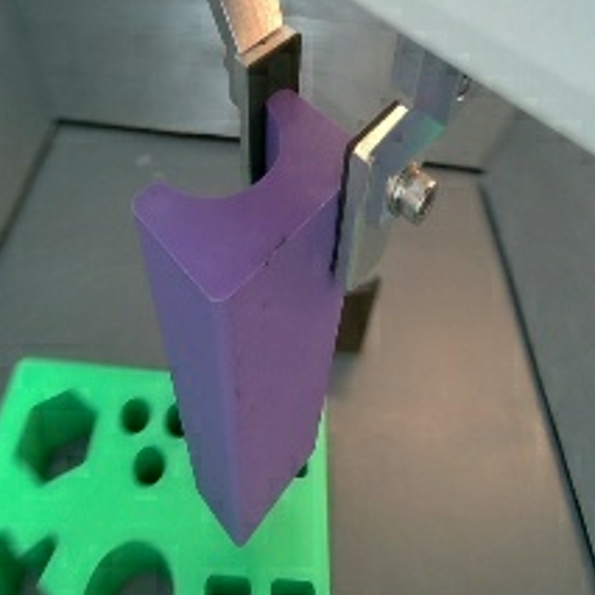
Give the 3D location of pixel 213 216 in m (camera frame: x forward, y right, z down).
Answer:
(0.122, -0.024, -0.017)

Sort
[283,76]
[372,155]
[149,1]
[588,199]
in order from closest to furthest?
[372,155]
[283,76]
[588,199]
[149,1]

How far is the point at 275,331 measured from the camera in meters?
0.141

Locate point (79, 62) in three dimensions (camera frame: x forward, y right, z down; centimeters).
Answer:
(52.0, -26.5, -21.4)

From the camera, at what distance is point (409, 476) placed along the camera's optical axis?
1.175 ft

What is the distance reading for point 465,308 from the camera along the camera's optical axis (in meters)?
0.454

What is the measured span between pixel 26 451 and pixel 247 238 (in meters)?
0.263

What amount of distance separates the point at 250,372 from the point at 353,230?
0.047 m

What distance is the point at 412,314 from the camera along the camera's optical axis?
1.453 ft

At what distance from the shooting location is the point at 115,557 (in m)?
0.266

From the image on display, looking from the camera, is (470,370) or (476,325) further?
(476,325)

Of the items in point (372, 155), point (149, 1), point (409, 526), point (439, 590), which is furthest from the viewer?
point (149, 1)

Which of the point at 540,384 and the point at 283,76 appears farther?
the point at 540,384

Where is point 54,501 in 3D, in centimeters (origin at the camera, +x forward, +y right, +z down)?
(27.0, -15.4, 9.7)

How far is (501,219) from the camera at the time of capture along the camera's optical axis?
0.522 metres

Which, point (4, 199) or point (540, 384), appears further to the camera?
point (4, 199)

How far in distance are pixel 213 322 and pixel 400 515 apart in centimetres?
27.7

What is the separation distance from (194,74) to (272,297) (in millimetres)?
469

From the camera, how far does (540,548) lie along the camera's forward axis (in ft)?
1.114

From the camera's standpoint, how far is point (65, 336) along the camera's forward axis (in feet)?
1.273

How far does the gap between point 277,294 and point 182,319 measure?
0.029m

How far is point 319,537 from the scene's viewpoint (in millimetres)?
278

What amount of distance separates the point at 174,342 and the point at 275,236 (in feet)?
0.158
